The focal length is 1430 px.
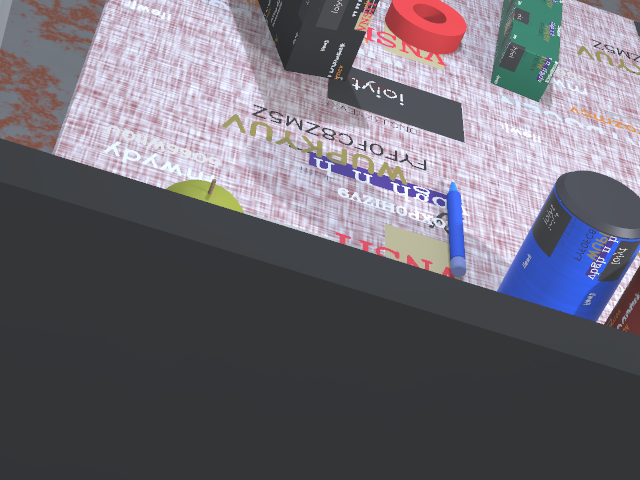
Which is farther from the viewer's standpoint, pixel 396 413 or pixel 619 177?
pixel 619 177

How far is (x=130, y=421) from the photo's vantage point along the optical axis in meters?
0.439

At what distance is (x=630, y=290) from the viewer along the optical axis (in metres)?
0.896

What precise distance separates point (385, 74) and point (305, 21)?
0.108m

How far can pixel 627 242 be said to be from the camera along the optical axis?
87.2cm

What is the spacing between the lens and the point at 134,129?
0.996 m

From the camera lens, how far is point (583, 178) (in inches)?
35.48

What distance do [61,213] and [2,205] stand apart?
1.6 cm

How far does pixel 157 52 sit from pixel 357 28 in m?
0.159

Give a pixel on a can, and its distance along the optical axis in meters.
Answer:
(577, 246), 0.876 meters

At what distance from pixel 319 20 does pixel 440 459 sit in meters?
0.710

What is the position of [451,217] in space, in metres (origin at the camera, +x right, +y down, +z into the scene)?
(0.095, -0.016, 1.032)

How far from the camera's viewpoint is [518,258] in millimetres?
919

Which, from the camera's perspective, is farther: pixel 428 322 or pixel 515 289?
pixel 515 289

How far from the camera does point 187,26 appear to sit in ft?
3.730

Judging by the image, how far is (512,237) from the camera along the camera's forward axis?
41.56 inches

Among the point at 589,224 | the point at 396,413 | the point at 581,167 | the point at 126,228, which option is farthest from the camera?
the point at 581,167

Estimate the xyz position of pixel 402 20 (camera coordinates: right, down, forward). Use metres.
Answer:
(0.072, -0.190, 1.242)
